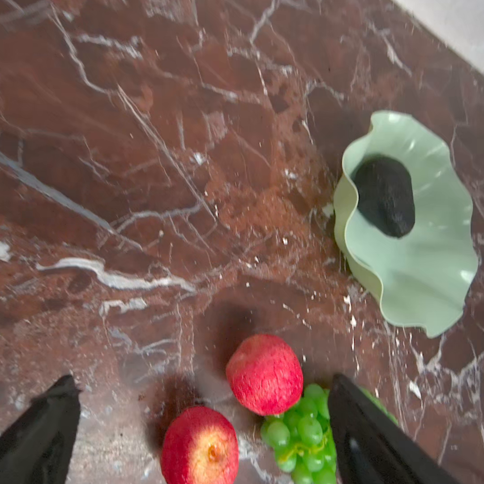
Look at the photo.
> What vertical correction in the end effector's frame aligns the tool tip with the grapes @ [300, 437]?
You'd move 16.9 centimeters down.
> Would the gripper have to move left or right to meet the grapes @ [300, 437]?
Right, that's it.
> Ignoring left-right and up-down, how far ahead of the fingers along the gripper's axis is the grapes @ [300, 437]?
About 8.2 centimeters.
